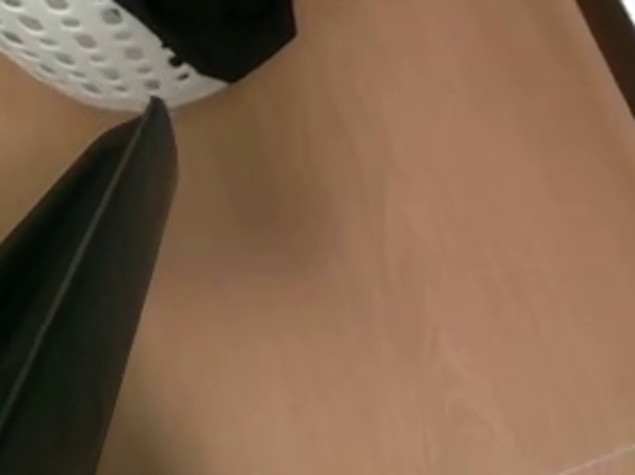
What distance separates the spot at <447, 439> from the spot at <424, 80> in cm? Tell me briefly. Estimated: 38.6 centimetres.
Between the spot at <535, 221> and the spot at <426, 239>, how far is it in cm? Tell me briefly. About 11.8 centimetres.
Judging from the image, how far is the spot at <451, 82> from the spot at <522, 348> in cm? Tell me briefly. My estimate is 30.4 centimetres.
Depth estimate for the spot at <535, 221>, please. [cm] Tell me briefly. Around 76.8 centimetres.
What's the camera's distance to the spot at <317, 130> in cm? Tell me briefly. Maybe 81.6 centimetres.
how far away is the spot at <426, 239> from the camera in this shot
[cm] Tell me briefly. Maybe 77.1 centimetres.
